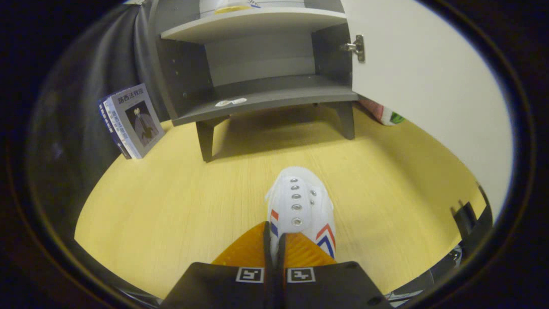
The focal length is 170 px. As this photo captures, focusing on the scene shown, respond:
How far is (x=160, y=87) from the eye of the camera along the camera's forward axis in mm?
216

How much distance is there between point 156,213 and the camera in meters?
0.242

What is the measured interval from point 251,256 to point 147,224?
0.911ft

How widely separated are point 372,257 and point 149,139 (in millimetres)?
661

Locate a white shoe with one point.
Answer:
(302,205)

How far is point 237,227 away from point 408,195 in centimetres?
28.8

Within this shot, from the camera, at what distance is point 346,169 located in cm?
28.1

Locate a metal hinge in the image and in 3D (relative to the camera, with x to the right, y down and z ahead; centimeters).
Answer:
(356, 47), at (13.9, -21.3, 19.7)

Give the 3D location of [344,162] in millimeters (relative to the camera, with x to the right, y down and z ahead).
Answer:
(133, 16, 297)

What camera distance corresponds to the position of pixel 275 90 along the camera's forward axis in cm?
31.5

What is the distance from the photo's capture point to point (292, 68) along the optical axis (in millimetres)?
466

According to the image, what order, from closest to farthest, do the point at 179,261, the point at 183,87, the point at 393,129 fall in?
the point at 179,261, the point at 183,87, the point at 393,129

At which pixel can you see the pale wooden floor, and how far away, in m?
[160, 207], 0.254 m

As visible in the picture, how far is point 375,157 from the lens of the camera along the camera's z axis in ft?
0.965

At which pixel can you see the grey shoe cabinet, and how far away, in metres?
(256, 61), 0.439 metres

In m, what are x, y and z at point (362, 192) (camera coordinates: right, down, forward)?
(0.143, 0.070, 0.235)

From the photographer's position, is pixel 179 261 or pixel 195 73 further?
pixel 195 73

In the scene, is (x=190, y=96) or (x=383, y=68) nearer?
(x=383, y=68)

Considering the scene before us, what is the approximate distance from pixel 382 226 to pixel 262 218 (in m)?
0.180

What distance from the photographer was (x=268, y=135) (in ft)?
1.328

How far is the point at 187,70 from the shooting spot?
0.936 feet
